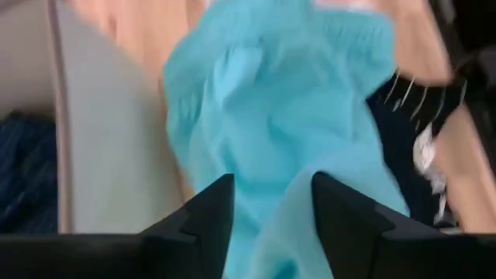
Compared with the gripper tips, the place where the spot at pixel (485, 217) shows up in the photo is lower.
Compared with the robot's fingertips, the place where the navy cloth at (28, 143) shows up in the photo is higher.
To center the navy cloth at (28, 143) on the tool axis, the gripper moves 31.3 cm left and 6.2 cm down.
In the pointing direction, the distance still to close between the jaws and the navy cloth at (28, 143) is 22.0 cm.
